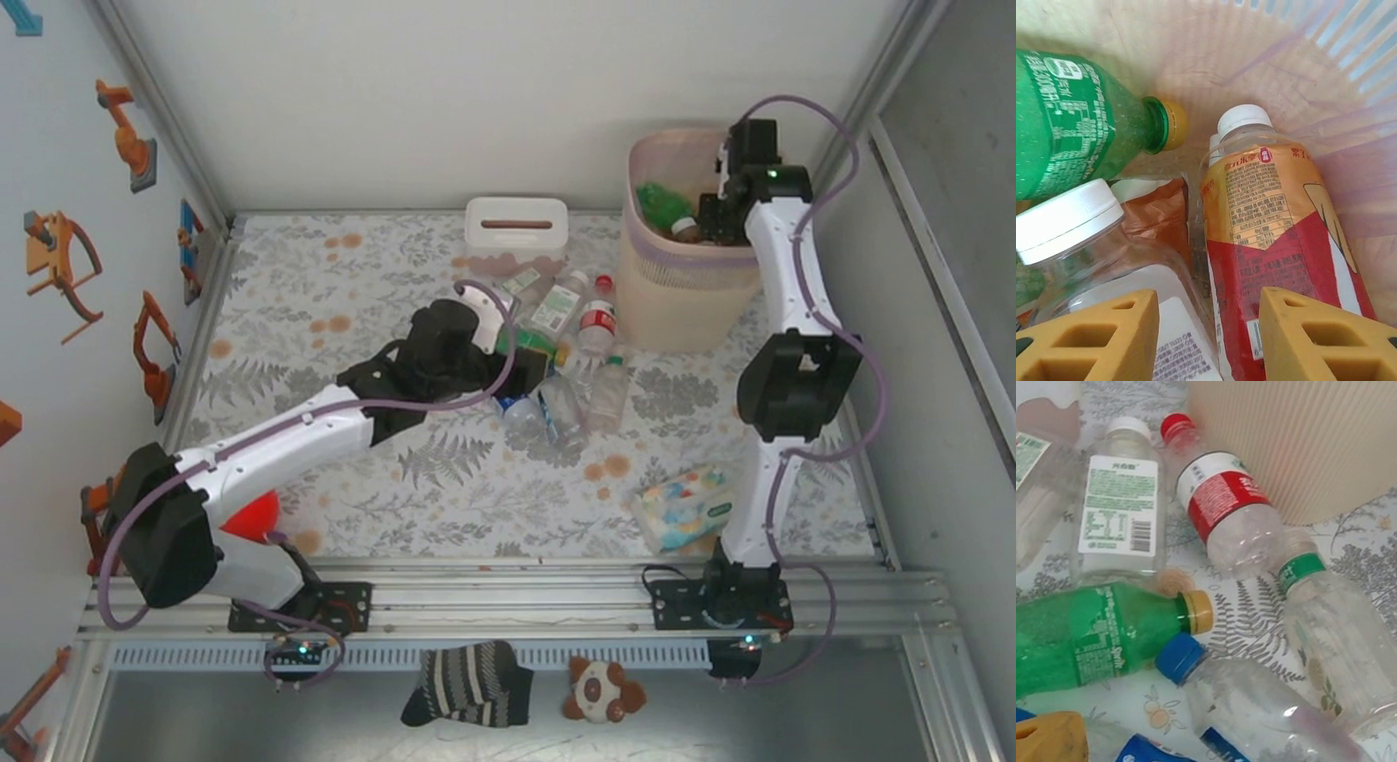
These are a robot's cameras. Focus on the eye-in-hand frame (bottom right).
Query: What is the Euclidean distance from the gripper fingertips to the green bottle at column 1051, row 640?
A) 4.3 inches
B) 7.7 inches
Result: B
